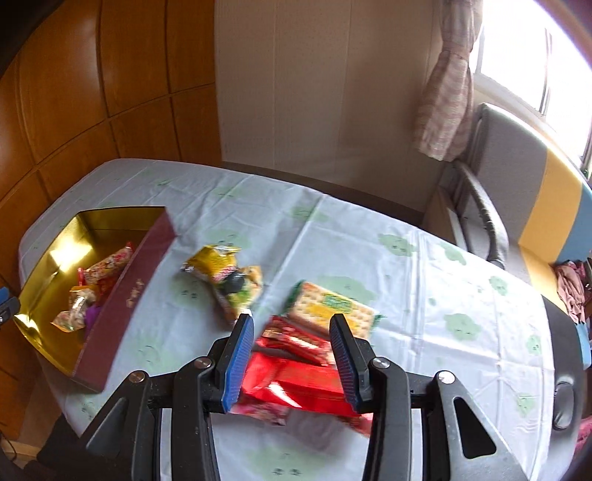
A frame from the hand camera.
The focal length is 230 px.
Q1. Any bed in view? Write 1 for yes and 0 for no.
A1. 0

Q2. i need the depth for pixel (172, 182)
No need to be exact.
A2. Around 451mm

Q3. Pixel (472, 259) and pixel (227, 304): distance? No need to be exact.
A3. Around 423mm

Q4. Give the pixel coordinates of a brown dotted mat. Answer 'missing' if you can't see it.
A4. missing

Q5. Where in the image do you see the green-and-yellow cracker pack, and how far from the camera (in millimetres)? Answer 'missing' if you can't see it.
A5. (329, 307), 239mm

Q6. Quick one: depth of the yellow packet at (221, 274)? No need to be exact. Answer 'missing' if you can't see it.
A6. Around 252mm

